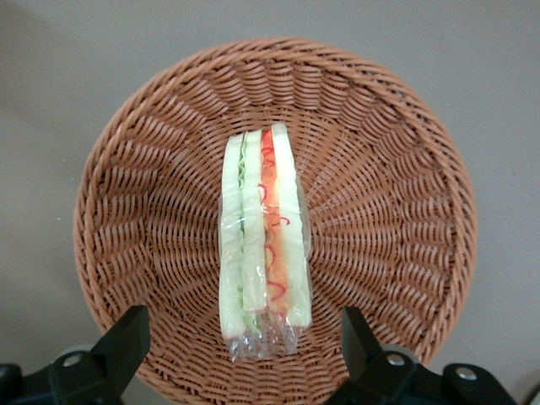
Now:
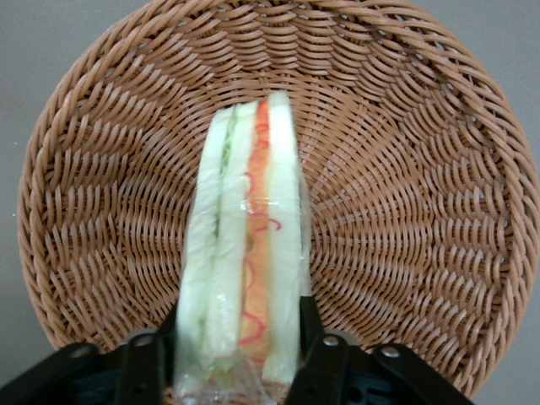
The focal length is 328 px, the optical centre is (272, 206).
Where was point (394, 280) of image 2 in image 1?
[371, 272]
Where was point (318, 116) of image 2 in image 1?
[309, 141]
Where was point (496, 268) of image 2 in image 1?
[446, 259]
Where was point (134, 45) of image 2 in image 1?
[172, 89]
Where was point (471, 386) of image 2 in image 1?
[429, 353]
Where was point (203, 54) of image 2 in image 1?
[221, 94]
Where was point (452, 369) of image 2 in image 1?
[415, 340]
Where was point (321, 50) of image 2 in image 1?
[312, 92]
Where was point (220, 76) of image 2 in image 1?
[233, 109]
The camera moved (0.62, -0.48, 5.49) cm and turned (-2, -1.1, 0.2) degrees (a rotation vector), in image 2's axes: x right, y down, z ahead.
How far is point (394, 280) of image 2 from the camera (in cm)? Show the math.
Same point in image 1: (371, 272)
Lens distortion: small
With the camera's turn undone = (371, 272) rotated by (2, 1.1, -0.2) degrees = (377, 260)
Parallax in y = 260 - 280 = -20 px
Pixels from centre = 260 - 206 = 54 px
Depth = (focal length * move down - pixels from centre * move ahead) / parallax = (328 * (-0.48) - 54 * 5.49) / (-20) = (-157.44 - 296.46) / (-20) = -453.9 / (-20) = 22.7 cm
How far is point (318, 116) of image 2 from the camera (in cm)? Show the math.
Same point in image 1: (309, 141)
Lens distortion: small
With the camera's turn undone = (309, 141) rotated by (2, 1.1, -0.2) degrees = (315, 129)
Parallax in y = 129 - 116 = 13 px
Pixels from centre = 129 - 206 = -77 px
Depth = (focal length * move down - pixels from centre * move ahead) / parallax = (328 * (-0.48) - (-77) * 5.49) / 13 = (-157.44 - (-422.73)) / 13 = 265.29 / 13 = 20.4 cm
